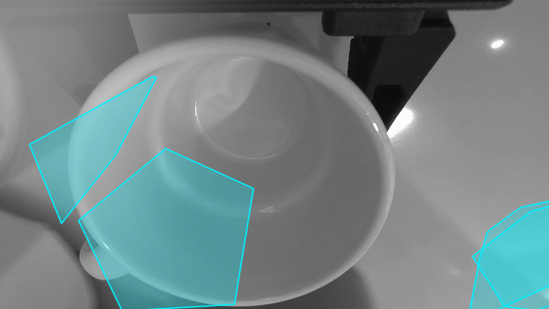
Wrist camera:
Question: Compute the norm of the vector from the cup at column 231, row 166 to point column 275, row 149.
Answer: Around 2.2 cm.

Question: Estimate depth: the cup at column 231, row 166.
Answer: 12.6 cm or so.

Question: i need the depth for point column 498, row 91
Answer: That's 10.8 cm.

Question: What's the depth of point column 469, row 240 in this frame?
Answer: It's about 14.1 cm away.

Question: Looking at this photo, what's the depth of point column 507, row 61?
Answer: 10.3 cm from the camera.

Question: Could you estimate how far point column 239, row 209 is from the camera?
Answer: Approximately 11.4 cm.

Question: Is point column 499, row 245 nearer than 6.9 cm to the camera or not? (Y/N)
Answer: N

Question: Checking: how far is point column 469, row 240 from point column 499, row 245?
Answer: roughly 1.7 cm

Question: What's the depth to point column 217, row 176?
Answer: Around 12.1 cm.

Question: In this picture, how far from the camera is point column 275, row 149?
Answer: The camera is 12.7 cm from point column 275, row 149.

